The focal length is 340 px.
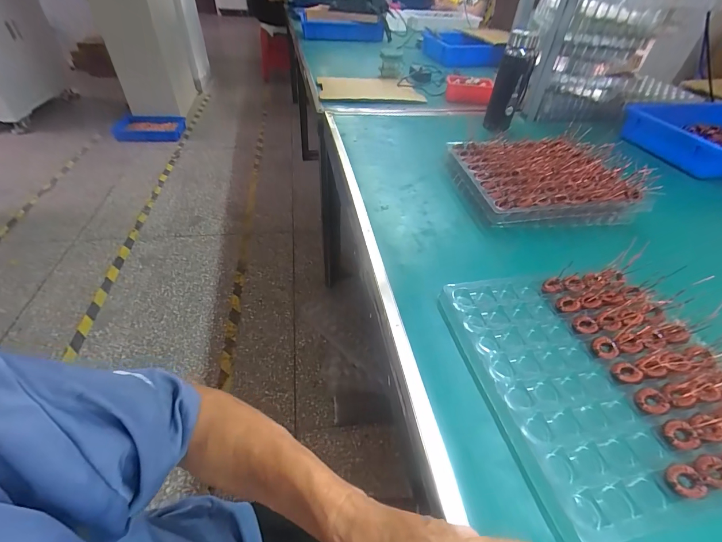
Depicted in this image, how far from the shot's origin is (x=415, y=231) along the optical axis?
0.58 metres

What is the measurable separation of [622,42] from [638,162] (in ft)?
2.00

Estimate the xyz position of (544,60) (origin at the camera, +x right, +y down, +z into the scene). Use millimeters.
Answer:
(552, -635, 1021)

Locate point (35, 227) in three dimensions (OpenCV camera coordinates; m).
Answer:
(-1.467, -0.196, 1.526)

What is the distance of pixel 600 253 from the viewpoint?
594 millimetres

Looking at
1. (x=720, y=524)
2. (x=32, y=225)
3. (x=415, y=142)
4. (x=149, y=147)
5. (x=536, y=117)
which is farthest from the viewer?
(x=149, y=147)

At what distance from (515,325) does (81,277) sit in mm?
1597

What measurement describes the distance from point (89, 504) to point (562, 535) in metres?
0.35

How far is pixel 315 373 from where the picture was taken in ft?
3.74

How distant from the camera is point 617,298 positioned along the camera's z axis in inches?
17.94

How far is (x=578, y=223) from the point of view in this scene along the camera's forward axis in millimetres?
615

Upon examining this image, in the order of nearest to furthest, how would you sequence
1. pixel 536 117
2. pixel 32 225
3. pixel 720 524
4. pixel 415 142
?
pixel 720 524
pixel 415 142
pixel 536 117
pixel 32 225

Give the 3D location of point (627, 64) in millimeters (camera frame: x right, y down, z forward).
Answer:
(789, -610, 1002)

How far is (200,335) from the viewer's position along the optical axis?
1234 millimetres

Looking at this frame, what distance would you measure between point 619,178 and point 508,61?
51.1 centimetres

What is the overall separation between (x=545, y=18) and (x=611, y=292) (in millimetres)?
1113

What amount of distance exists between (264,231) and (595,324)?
1535mm

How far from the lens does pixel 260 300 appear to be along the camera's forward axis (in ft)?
4.44

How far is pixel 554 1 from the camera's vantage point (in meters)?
1.06

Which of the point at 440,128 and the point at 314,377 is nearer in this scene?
the point at 440,128

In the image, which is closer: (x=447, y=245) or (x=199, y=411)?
(x=199, y=411)

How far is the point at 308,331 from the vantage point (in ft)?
4.24
